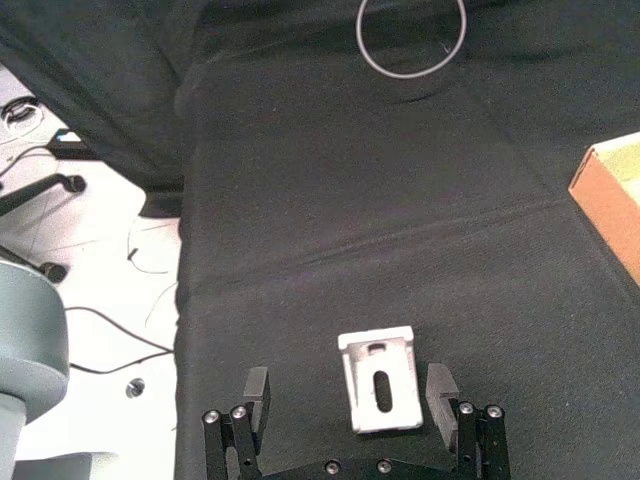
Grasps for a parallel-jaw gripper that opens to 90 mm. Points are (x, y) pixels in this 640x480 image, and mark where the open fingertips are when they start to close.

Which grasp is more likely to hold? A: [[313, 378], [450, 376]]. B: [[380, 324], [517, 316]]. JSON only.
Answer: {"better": "A", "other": "slips"}

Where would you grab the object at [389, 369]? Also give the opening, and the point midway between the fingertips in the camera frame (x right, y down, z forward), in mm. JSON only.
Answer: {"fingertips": [[311, 378], [451, 366]], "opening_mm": 73, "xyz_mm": [32, 69, 205]}

